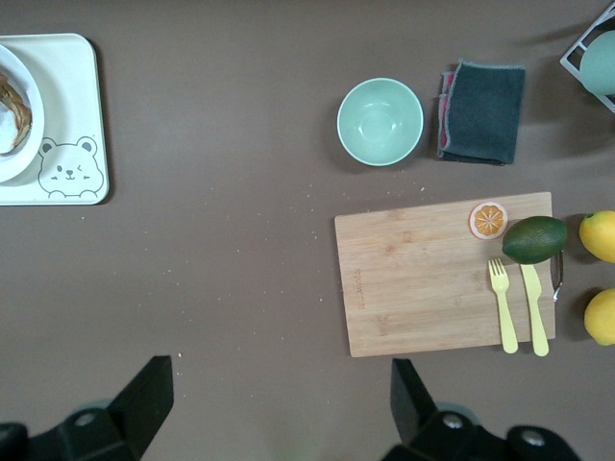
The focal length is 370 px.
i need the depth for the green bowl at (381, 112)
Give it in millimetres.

~552mm

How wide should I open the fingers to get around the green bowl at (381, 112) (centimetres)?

~12.0cm

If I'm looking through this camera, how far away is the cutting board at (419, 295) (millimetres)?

~594mm

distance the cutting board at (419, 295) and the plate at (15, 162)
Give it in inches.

~27.7in

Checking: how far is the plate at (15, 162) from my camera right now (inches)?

~24.4in

